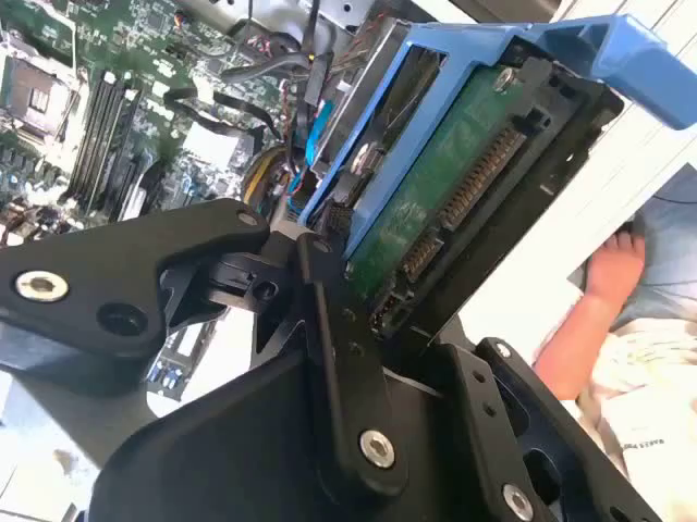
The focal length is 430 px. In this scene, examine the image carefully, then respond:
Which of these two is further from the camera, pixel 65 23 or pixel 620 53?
pixel 65 23

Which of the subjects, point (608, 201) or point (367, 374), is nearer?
point (367, 374)

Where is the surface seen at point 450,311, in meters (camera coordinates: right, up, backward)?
(0.025, -0.013, -0.107)

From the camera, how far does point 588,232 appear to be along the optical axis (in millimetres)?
508

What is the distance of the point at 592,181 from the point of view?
472 mm

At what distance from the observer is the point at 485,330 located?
0.585 metres

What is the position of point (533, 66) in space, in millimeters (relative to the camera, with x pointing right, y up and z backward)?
(38, 40, -88)

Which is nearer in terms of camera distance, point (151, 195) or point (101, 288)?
point (101, 288)

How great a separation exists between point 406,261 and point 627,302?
2.710ft

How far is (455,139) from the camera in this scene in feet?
0.346

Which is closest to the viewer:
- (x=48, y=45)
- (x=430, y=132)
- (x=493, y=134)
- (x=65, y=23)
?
(x=493, y=134)

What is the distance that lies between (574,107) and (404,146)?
5.1 cm

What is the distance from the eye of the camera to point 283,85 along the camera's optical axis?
0.395 meters

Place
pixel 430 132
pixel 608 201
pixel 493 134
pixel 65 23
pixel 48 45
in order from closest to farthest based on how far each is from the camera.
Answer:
pixel 493 134 → pixel 430 132 → pixel 65 23 → pixel 48 45 → pixel 608 201

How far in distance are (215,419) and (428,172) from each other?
7.8 cm

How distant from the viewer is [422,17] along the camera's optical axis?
255 mm

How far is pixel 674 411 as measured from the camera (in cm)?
67.2

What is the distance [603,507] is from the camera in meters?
0.079

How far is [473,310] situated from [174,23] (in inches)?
18.10

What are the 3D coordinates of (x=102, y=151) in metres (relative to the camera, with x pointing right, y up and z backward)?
(-0.237, 0.105, -0.413)

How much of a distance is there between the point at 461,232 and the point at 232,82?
192 mm

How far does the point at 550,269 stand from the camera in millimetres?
535

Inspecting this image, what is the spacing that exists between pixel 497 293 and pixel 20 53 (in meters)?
0.560
